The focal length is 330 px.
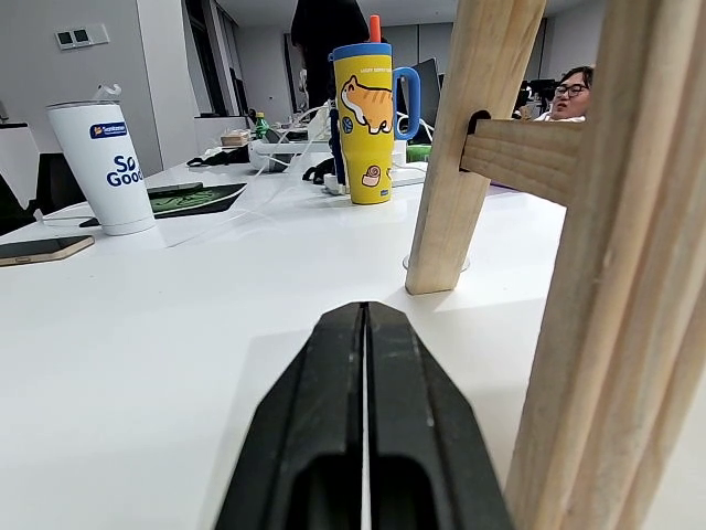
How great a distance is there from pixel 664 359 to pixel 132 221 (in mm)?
587

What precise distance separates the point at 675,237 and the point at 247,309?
0.794ft

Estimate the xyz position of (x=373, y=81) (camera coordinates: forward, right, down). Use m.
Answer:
(0.460, 0.018, -0.286)

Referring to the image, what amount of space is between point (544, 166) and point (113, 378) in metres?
0.24

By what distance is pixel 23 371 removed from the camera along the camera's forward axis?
0.683ft

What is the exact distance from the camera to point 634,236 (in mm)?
70

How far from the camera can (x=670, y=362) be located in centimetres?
7.6

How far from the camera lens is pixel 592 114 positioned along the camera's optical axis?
69 mm

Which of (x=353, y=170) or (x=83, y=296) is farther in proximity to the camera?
(x=353, y=170)

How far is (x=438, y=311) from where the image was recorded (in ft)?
0.75

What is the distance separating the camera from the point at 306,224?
18.00 inches

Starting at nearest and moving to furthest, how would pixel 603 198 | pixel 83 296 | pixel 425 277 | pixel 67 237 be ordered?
pixel 603 198
pixel 425 277
pixel 83 296
pixel 67 237

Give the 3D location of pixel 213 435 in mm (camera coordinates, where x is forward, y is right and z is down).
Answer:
(154, -68, 68)

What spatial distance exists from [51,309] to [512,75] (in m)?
0.38

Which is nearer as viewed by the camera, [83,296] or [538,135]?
[538,135]

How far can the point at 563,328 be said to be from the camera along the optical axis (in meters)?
0.08

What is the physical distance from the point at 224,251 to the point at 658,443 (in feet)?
1.28

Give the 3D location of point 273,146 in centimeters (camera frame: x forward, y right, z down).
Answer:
(91.0, -23.9, -38.9)

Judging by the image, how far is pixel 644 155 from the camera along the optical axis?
6.5cm

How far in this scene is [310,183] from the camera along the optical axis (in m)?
0.76

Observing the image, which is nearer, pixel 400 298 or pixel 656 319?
pixel 656 319

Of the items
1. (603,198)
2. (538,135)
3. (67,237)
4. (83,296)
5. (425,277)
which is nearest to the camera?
(603,198)
